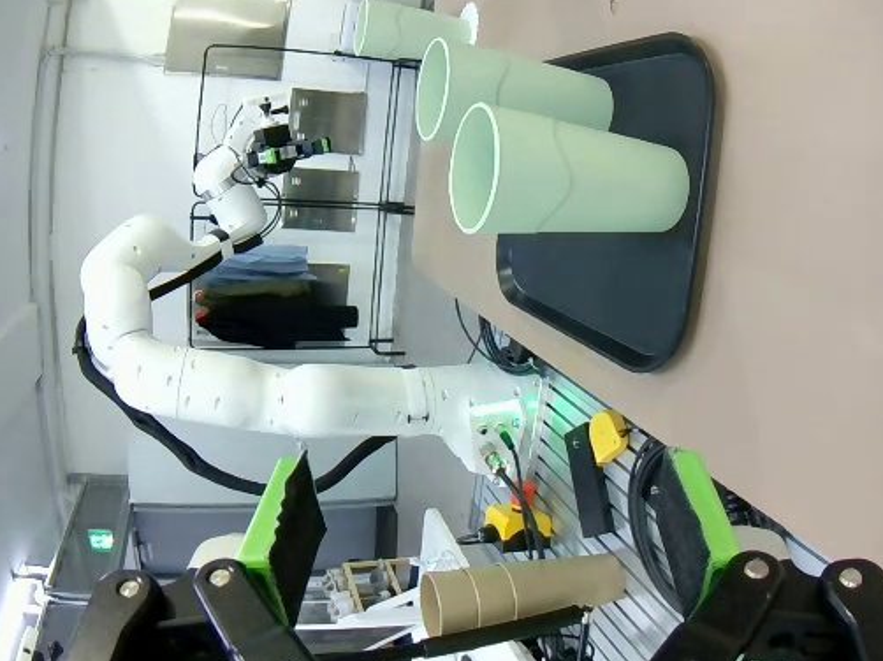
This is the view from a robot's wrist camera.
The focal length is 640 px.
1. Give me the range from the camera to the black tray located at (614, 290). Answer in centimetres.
53.6 cm
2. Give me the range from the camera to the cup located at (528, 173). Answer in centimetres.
38.5 cm
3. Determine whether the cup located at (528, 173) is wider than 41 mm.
yep
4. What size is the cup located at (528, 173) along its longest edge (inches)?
6.8 in
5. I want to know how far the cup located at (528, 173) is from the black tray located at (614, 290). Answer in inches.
7.4 in
